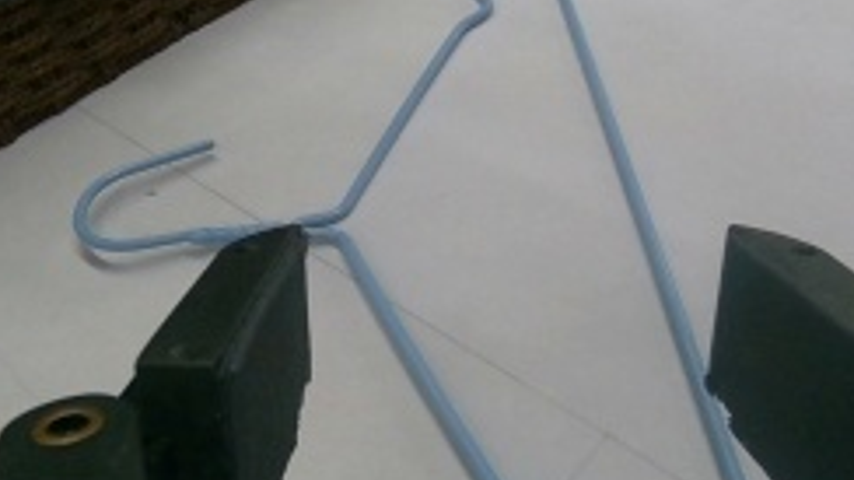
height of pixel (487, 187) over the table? 0.0 cm.
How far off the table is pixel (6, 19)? 4.6 cm.
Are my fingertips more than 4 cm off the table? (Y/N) Y.
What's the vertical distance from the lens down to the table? 17.8 cm.
